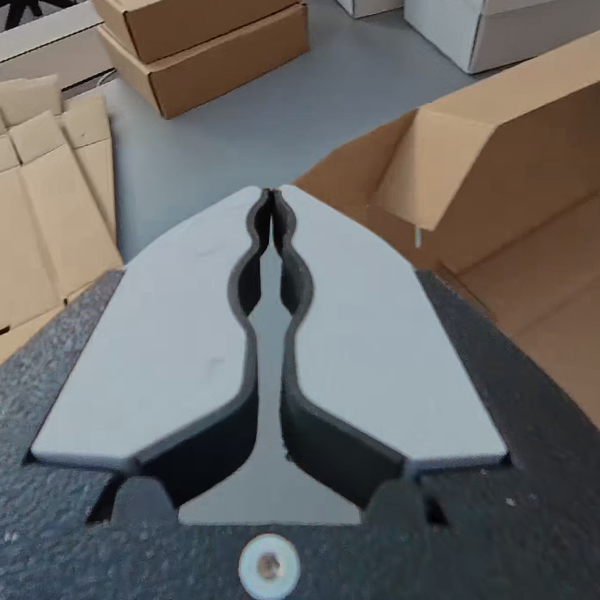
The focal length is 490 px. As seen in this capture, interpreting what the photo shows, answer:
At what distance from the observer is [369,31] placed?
42.9cm

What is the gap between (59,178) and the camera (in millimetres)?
333

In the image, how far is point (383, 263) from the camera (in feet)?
0.32

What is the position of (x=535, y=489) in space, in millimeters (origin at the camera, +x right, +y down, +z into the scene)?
(28, 22, 65)

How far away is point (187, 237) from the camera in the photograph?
4.00 inches

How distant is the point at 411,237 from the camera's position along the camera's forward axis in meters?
0.23

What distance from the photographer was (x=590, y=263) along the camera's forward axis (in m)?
0.28

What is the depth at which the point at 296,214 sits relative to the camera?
110mm

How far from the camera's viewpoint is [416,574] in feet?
0.18

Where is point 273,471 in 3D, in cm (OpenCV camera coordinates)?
(-1.3, 7.5, 23.8)

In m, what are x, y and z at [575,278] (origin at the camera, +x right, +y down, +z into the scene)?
(0.150, -0.015, 0.279)

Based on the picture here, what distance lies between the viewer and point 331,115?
0.37 m
